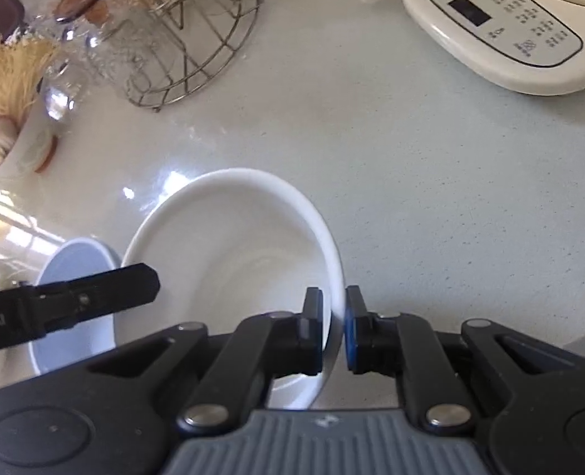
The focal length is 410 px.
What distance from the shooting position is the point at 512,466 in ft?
0.141

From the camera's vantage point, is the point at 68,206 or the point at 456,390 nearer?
the point at 456,390

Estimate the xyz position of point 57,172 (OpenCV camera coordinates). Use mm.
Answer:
(-271, -67, 413)

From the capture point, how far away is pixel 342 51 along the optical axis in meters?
0.291

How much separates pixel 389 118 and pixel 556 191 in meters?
0.118

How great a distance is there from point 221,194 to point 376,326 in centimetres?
9.1

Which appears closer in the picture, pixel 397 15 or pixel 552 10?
pixel 552 10

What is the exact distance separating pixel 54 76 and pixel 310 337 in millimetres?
597

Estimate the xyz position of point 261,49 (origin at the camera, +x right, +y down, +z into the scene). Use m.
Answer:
(-0.029, -0.160, 0.328)

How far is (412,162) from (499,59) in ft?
0.273

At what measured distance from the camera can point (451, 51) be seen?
22.3 centimetres

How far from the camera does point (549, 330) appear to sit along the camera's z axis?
0.183m

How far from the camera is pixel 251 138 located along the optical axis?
30.1 centimetres

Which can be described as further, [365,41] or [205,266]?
[365,41]

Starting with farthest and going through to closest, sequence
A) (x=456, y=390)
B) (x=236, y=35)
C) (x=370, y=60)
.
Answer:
(x=236, y=35)
(x=370, y=60)
(x=456, y=390)

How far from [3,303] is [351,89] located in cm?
25.1

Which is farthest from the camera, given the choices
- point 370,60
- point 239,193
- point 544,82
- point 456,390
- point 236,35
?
point 236,35

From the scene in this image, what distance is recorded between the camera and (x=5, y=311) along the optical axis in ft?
0.380

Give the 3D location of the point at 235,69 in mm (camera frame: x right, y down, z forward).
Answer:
(-52, -144, 333)

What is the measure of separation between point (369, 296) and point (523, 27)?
18.8cm

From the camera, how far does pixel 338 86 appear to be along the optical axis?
11.13 inches

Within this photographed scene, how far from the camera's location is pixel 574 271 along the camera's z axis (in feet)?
0.604

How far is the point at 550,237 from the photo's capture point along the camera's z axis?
19.5cm
